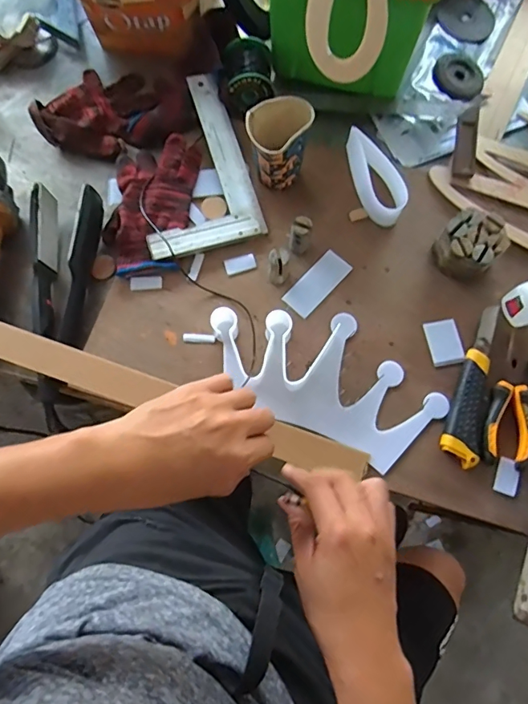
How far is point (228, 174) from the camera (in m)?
0.618
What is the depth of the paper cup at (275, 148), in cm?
59.0
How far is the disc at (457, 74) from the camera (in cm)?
68.6
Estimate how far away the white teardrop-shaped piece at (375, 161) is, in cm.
61.1
